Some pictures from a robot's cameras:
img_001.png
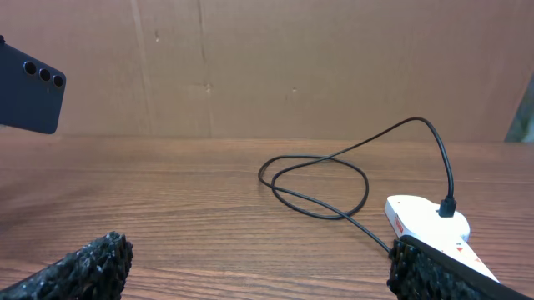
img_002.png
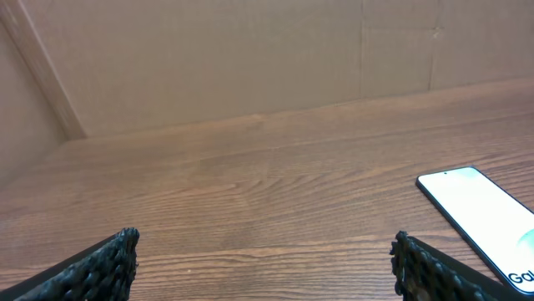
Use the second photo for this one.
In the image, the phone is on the right.
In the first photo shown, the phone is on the left.
